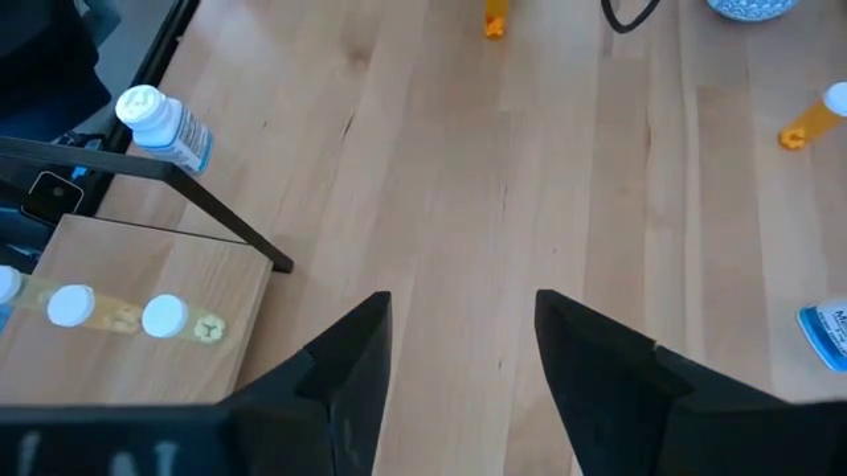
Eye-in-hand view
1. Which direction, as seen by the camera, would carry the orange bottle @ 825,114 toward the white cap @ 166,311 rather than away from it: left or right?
left
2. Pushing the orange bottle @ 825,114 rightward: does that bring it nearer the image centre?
no
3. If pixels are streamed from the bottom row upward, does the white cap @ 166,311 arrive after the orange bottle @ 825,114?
no
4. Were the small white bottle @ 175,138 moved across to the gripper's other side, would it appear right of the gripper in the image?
yes
